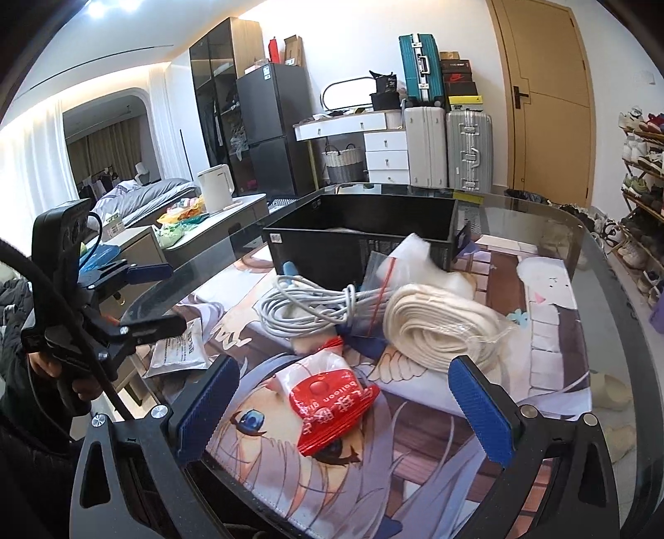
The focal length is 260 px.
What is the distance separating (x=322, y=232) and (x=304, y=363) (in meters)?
0.11

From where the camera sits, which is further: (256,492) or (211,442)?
(211,442)

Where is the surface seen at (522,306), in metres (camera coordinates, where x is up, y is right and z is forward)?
(-0.018, 0.172, 0.202)

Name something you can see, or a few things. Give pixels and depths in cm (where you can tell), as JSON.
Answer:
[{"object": "printed cartoon mat", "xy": [415, 456], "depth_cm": 11.9}, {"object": "clear zip bag", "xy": [410, 261]}, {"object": "red balloon packet", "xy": [332, 398], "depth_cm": 13.6}]

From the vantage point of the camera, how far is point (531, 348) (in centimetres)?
16.2

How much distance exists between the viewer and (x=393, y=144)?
172.1 cm

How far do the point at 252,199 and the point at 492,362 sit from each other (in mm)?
1251

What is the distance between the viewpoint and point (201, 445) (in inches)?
2.49

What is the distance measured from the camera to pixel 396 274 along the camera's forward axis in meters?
0.16

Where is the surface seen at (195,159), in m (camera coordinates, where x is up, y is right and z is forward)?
(1.678, -1.943, 2.601)

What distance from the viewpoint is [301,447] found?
0.12 m

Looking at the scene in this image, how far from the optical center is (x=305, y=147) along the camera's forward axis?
219.3 cm

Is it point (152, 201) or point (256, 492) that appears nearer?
point (256, 492)

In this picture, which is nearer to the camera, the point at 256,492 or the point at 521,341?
the point at 256,492

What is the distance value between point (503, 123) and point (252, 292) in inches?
94.68

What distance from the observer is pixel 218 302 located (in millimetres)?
273

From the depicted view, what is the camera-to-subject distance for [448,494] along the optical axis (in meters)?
0.09

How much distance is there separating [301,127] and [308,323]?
227.6 centimetres
